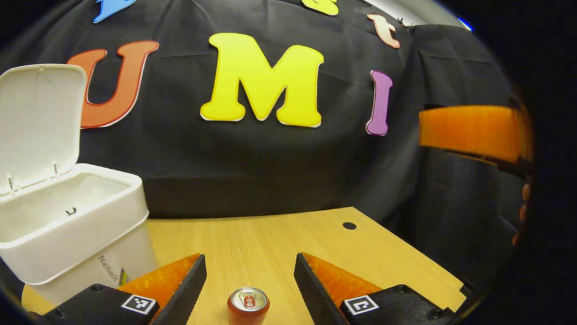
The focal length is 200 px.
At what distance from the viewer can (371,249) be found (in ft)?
1.613

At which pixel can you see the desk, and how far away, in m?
(262, 242), 0.475 m

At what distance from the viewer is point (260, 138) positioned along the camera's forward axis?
0.505 metres

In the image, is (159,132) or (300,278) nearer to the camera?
(300,278)

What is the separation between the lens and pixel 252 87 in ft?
1.517

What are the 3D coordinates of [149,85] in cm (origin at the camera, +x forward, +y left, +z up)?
(35.0, 32.8, 23.2)

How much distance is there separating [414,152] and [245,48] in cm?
85.5

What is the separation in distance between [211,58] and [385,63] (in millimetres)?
694

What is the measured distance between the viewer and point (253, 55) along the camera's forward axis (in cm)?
44.4

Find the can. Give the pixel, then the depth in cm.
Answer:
(247,308), 16.4 cm

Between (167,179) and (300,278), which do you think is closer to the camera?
(300,278)

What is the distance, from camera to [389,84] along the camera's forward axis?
26.58 inches

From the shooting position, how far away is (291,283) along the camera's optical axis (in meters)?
0.335

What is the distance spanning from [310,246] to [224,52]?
639 millimetres

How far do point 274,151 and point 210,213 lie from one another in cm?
28.5

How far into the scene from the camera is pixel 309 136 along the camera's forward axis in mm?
568

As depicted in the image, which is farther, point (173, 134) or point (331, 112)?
point (331, 112)

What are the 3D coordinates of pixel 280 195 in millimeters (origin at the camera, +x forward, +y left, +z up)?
(606, 25, -120)

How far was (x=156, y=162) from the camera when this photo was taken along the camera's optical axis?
39.7 centimetres
